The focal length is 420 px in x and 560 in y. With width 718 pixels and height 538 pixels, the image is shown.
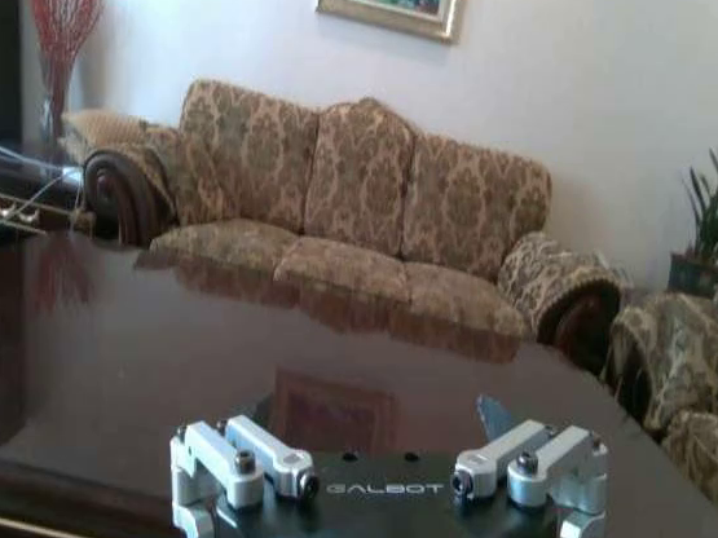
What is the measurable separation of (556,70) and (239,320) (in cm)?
224.5

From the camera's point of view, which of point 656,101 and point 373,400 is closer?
point 373,400

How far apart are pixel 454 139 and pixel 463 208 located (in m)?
0.447

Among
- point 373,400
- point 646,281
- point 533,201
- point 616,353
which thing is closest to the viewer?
point 373,400

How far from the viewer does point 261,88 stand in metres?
2.560

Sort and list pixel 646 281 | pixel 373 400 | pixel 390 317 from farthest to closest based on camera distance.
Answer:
pixel 646 281, pixel 390 317, pixel 373 400

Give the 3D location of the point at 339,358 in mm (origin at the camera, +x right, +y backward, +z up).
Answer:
(-49, -1033, -165)

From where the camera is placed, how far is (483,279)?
2.234 meters

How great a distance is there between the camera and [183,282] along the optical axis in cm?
123.1

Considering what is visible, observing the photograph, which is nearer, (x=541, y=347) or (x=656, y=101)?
(x=541, y=347)

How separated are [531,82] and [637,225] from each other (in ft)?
3.081

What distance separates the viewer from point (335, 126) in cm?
232.9

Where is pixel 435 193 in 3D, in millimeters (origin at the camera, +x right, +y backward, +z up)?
(410, -2293, 309)

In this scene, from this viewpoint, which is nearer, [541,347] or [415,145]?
[541,347]

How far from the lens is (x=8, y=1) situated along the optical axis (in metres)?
2.429

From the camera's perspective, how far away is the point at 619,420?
105.7 centimetres

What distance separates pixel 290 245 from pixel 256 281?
69.1 cm

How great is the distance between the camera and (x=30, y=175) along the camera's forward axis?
188.0 cm

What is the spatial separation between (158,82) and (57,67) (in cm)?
54.2

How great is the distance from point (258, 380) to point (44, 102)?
2.408 meters

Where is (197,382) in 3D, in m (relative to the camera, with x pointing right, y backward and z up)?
(-0.319, -0.817, -0.167)

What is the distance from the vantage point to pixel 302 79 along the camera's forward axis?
100.18 inches

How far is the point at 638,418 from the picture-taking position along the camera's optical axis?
1.597 m
